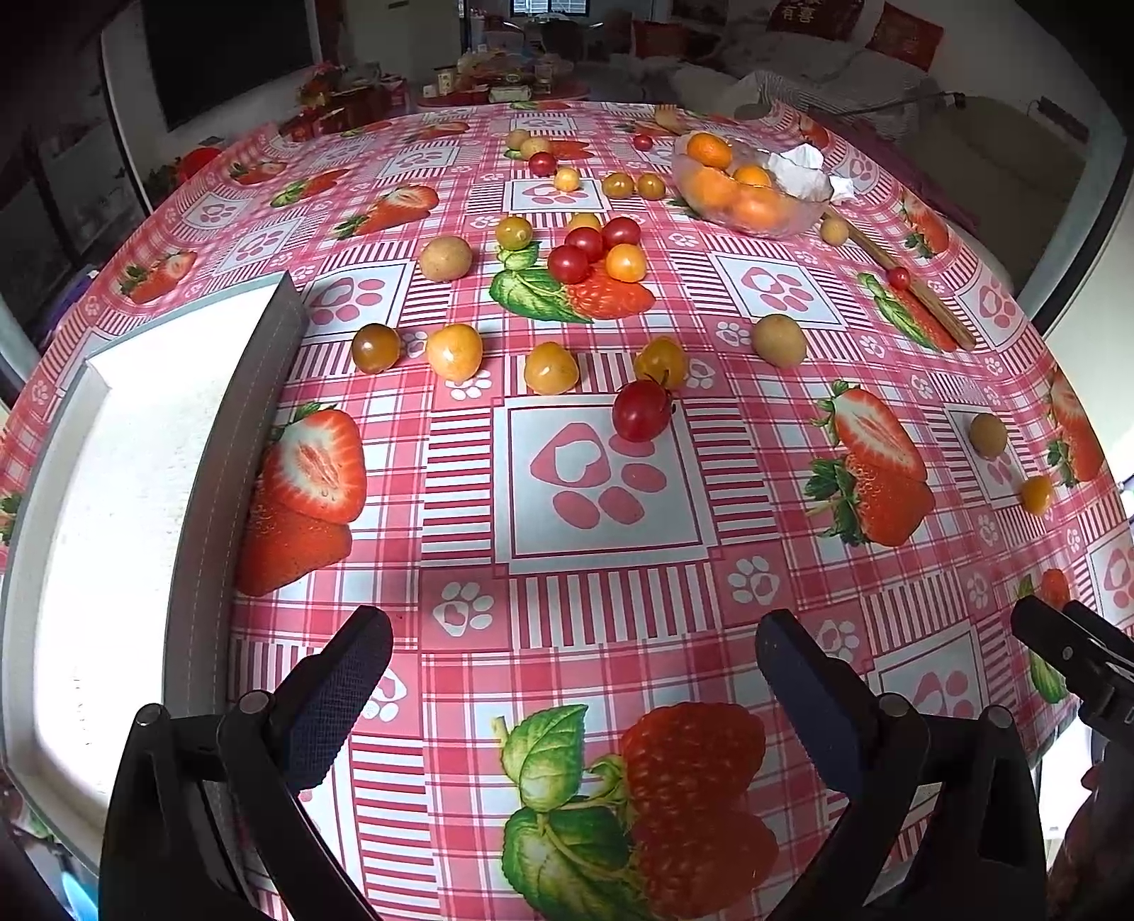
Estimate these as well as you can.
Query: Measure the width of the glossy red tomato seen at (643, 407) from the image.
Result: 2.2 cm
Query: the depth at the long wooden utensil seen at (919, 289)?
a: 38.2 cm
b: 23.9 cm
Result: b
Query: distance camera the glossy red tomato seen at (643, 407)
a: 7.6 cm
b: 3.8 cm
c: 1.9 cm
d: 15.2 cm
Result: d
